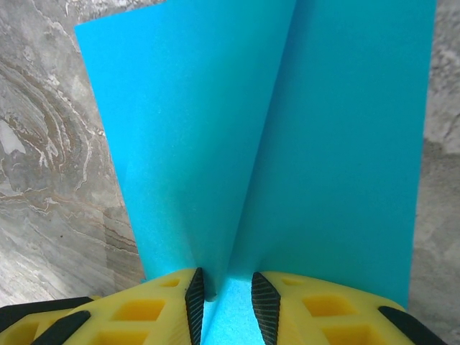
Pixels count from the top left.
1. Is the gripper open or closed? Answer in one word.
Open
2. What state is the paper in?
It is partly folded over on itself.
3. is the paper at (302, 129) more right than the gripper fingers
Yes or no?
yes
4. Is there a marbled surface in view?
Yes, a grey one.
